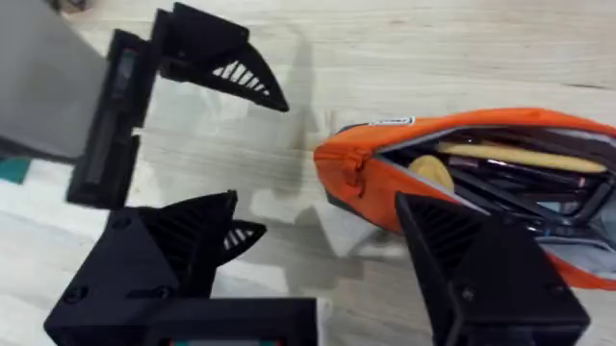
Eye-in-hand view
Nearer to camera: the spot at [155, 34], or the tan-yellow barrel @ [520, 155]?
Pretty sure it's the spot at [155, 34].
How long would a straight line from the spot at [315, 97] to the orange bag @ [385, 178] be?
About 0.157 m.
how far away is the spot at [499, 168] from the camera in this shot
0.278 m or so.
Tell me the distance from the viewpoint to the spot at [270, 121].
0.378 m.
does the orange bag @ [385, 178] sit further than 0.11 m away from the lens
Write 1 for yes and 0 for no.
1
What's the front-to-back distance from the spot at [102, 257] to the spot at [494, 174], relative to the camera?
0.162 m, approximately.
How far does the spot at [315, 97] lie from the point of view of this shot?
Looks like 0.370 m.
